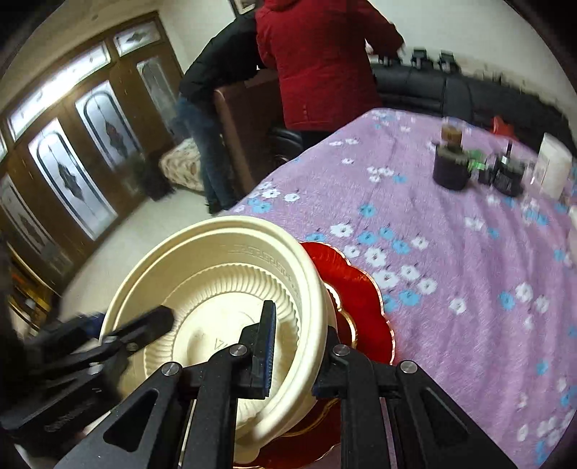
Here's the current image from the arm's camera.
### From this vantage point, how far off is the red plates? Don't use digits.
sixteen centimetres

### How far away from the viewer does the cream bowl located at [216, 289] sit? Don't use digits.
sixteen centimetres

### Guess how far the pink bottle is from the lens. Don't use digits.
can't see any pink bottle

